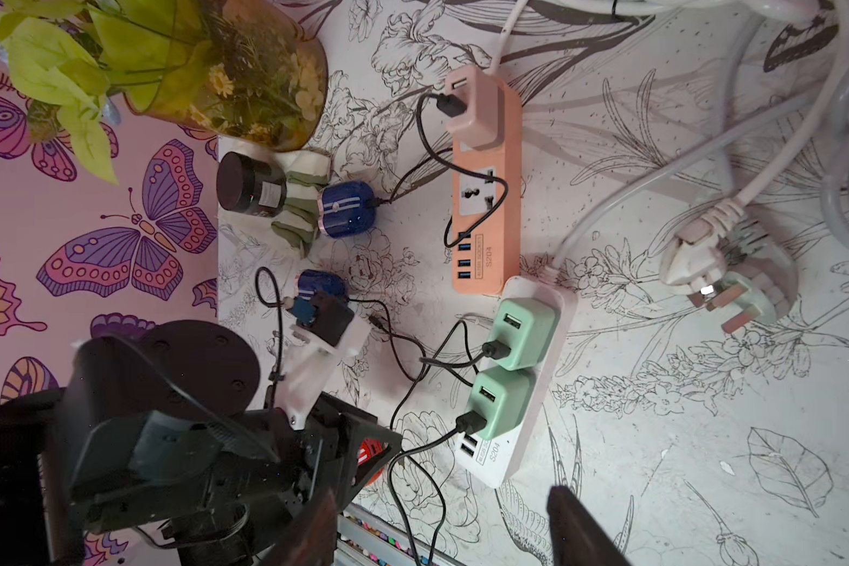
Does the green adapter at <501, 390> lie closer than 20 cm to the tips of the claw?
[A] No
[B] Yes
B
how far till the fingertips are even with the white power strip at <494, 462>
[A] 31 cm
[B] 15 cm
B
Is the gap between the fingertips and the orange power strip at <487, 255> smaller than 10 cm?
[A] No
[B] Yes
A
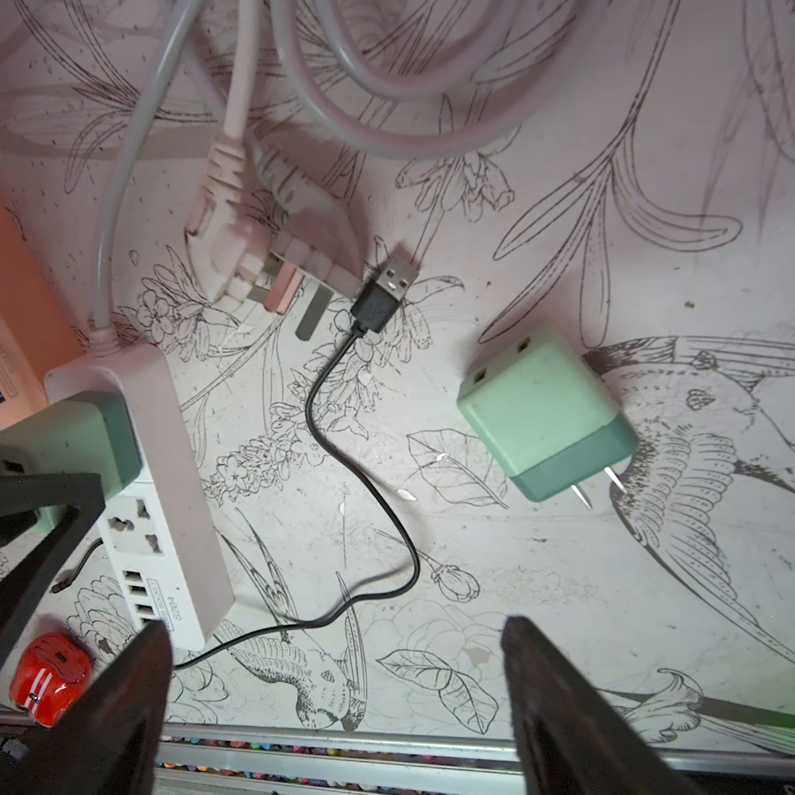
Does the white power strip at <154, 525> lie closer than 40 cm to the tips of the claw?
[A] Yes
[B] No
A
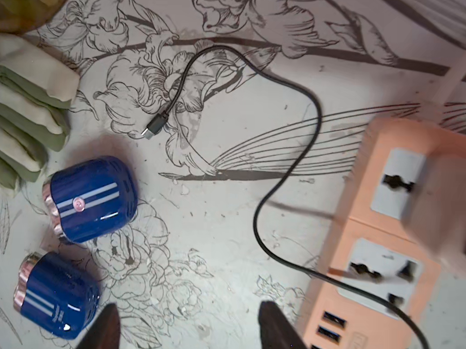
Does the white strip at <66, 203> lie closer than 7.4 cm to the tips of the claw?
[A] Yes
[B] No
B
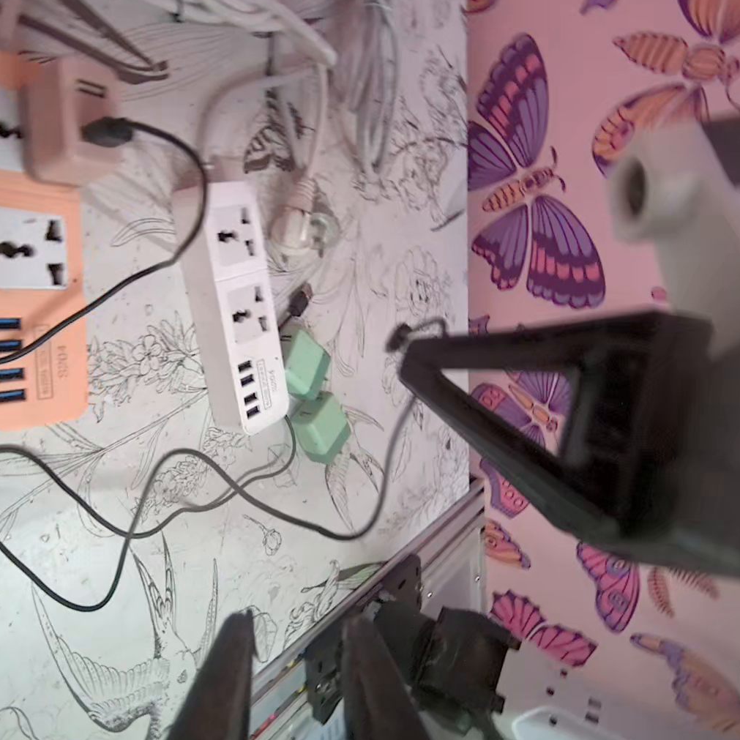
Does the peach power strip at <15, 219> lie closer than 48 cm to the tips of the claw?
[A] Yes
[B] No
A
